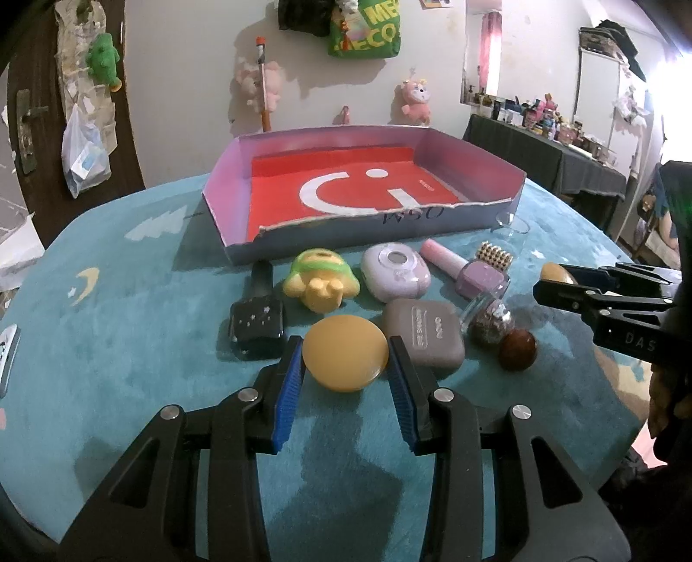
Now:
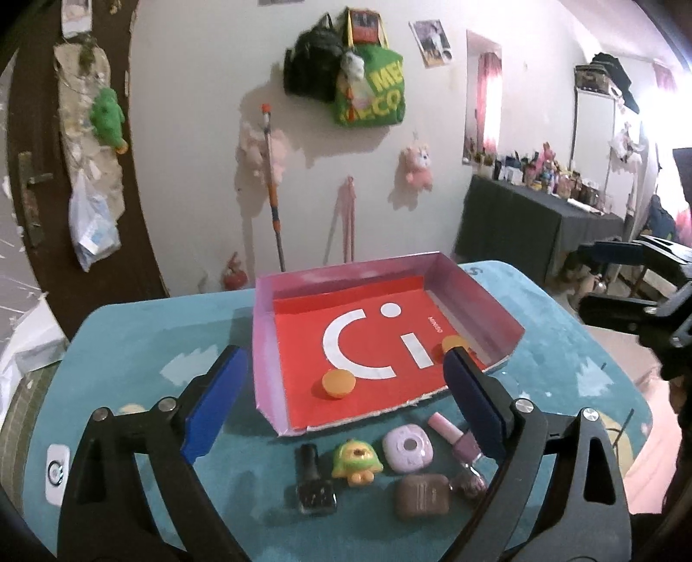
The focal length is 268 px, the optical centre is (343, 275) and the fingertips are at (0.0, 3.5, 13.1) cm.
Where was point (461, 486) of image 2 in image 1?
[477, 323]
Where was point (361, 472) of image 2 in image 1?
[325, 279]
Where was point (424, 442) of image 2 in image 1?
[416, 259]
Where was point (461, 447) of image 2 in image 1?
[469, 274]
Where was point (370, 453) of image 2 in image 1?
[340, 259]
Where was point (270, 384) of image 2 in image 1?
[231, 209]
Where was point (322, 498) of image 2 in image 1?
[264, 319]
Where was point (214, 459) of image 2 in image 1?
[151, 296]
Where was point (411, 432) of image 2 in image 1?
[398, 246]
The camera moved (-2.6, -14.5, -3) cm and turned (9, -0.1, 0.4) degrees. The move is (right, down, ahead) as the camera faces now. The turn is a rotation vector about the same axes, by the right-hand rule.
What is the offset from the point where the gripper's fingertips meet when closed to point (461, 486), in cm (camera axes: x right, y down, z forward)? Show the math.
Match in image 1: (477, 323)
Lens distortion: too large to triangulate
Depth by eye ≈ 16.9 cm
Right of the camera ≈ 10.8 cm
Down from the camera ≈ 19.3 cm
Offset = (right, down, depth) - fingertips = (10.8, 19.3, 16.9) - (0.0, 3.5, 13.1) = (10.8, 15.8, 3.8) cm
Between the fingers? no
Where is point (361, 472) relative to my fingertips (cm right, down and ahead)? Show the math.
Match in image 1: (325, 279)
Lens distortion: too large to triangulate
Depth by eye ≈ 18.6 cm
Right of the camera ≈ 1.6 cm
Down from the camera ≈ 17.1 cm
Offset = (right, down, depth) - fingertips = (1.6, 17.1, 18.6) - (0.0, 3.5, 13.1) = (1.6, 13.6, 5.5) cm
Between the fingers? no
